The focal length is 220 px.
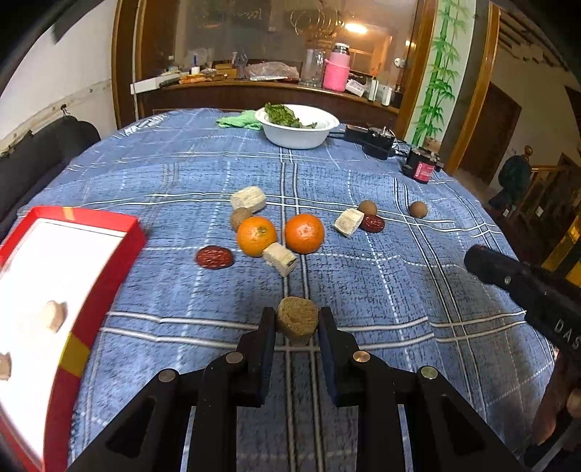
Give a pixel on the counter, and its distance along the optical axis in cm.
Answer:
[399,291], 17.9 cm

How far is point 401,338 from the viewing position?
0.490 ft

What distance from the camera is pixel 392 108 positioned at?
57.3cm

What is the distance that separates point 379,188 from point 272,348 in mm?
266

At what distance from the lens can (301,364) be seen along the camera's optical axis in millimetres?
131

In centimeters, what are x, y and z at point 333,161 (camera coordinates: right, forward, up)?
(7.0, 34.6, 16.3)

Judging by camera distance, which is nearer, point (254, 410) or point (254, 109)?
point (254, 410)

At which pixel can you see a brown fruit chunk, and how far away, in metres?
(297, 324), 0.109 metres

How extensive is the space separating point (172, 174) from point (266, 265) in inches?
7.58

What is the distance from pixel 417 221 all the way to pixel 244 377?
279 mm

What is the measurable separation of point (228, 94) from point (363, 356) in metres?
0.88

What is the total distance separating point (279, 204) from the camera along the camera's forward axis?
0.789 ft

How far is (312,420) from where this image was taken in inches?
4.20

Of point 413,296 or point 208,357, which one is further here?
point 413,296

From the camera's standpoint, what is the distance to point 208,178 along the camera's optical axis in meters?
0.26

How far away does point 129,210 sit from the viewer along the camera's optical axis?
0.680 ft

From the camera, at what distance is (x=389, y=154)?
15.86 inches

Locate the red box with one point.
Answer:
[105, 261]

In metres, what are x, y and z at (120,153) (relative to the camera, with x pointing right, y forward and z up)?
(-0.344, 0.312, 0.210)

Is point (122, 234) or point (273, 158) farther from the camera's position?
point (273, 158)
